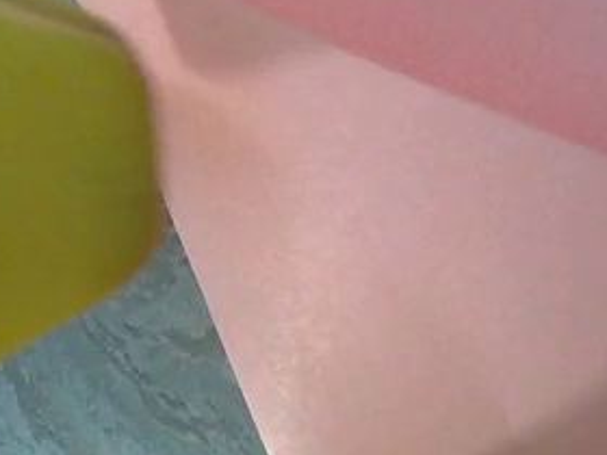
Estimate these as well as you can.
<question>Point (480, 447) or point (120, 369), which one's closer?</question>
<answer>point (480, 447)</answer>
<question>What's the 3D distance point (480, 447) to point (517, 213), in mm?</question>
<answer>22 mm</answer>
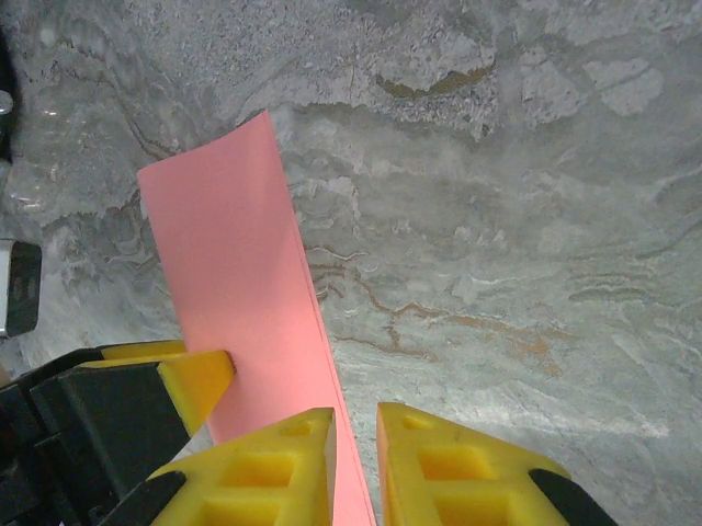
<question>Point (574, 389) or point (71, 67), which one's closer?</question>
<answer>point (574, 389)</answer>
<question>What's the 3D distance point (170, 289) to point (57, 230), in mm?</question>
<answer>240 mm</answer>
